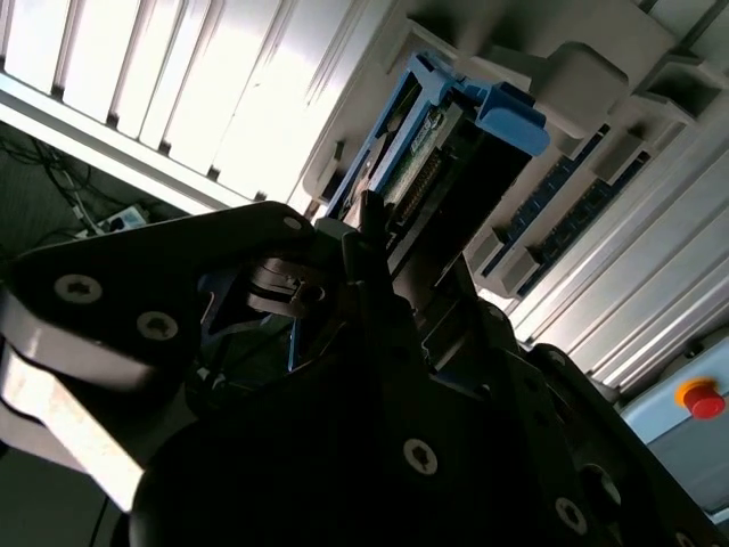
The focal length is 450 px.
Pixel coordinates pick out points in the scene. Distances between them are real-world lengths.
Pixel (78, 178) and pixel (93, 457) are 54.9 inches apart.
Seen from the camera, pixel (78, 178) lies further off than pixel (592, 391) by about 43.3 inches.
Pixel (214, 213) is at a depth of 4.0 inches.
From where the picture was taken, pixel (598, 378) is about 17.7 inches away.
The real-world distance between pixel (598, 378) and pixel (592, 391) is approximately 15.2 inches.
